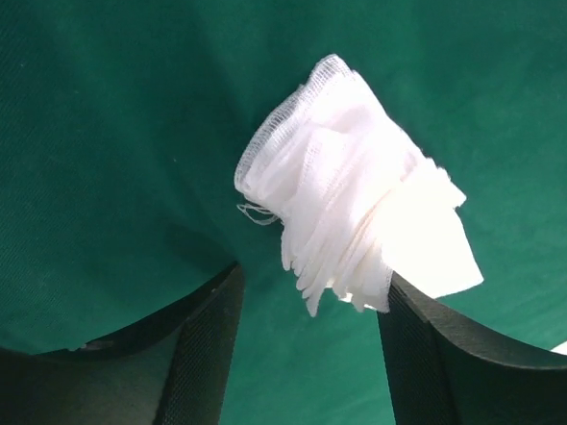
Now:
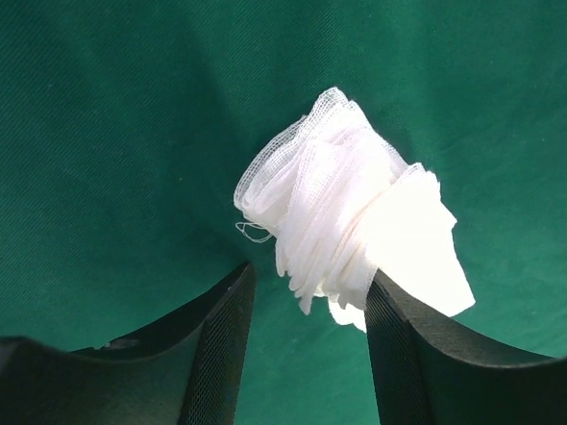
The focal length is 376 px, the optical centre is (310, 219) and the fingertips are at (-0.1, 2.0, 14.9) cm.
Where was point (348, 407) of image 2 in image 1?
[357, 379]
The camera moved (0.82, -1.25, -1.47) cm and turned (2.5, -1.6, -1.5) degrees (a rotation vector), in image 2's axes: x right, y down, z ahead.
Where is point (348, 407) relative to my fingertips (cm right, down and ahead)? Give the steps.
Same point in image 1: (357, 379)
Lens distortion: small
With the camera's turn undone = (357, 379) rotated by (-2.5, 1.6, 1.5) degrees = (364, 401)
Parallax in x = 364 − 348 = 16 px
Pixels from centre = 364 − 310 = 54 px
Depth = (focal length × move right − pixels from centre × move ahead) ÷ parallax = (376 × 0.82 − 54 × (-1.47)) ÷ 16 = (308.32 − (-79.38)) ÷ 16 = 387.7 ÷ 16 = 24.2 cm
Right of the camera = (x − centre x) × depth ÷ focal length = (348 − 310) × 24.2 ÷ 376 = 2.4 cm
Down from the camera = (y − centre y) × depth ÷ focal length = (407 − 219) × 24.2 ÷ 376 = 12.1 cm
Offset = (right, down, depth) − fingertips = (2.4, 12.1, 24.2) − (-0.1, 2.0, 14.9) = (2.5, 10.1, 9.3) cm
Between the fingers? no
